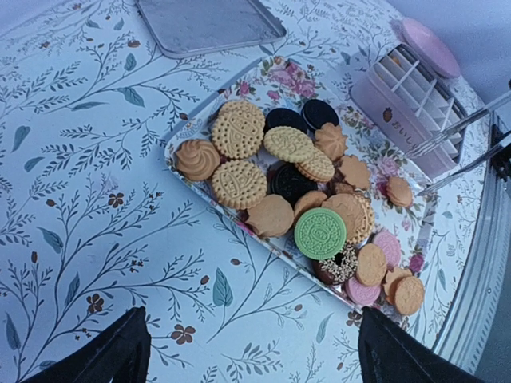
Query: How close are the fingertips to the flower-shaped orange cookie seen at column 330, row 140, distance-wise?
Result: 22.9 cm
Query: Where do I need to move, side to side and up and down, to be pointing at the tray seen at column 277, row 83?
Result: 2.8 cm right, 6.7 cm up
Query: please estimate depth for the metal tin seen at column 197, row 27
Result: 32.0 cm
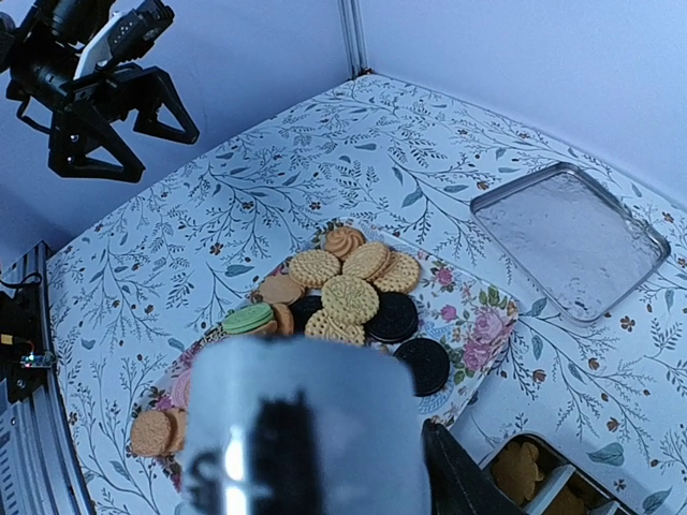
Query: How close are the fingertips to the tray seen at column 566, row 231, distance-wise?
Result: 35.3 cm
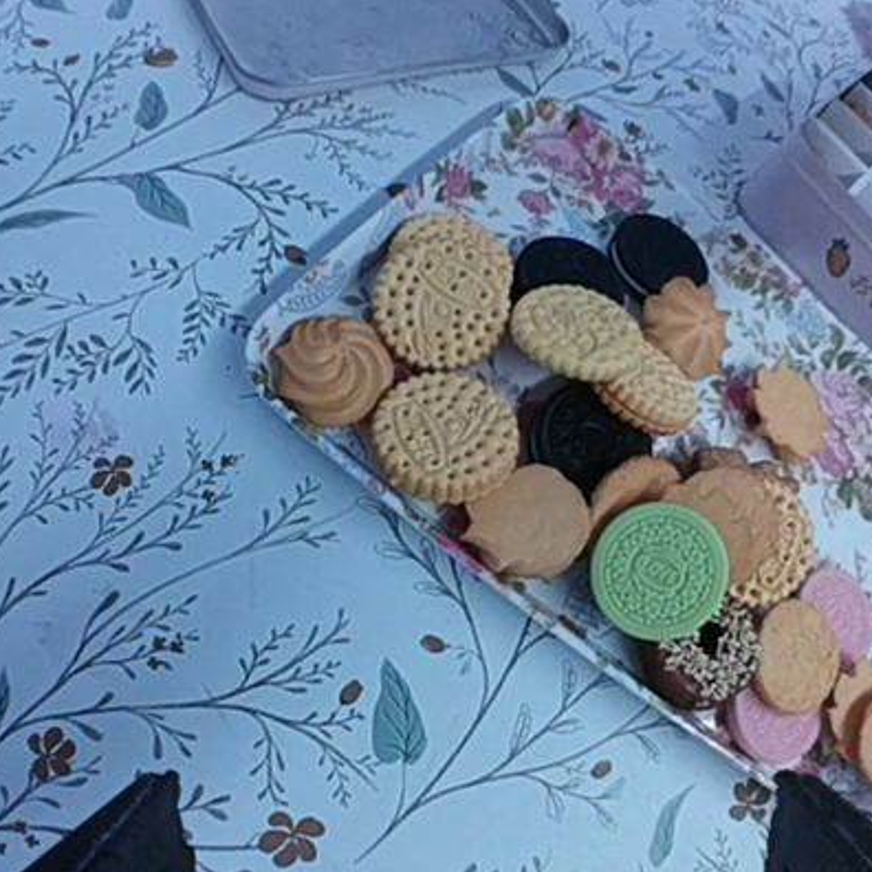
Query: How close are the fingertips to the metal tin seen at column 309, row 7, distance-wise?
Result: 37.0 cm
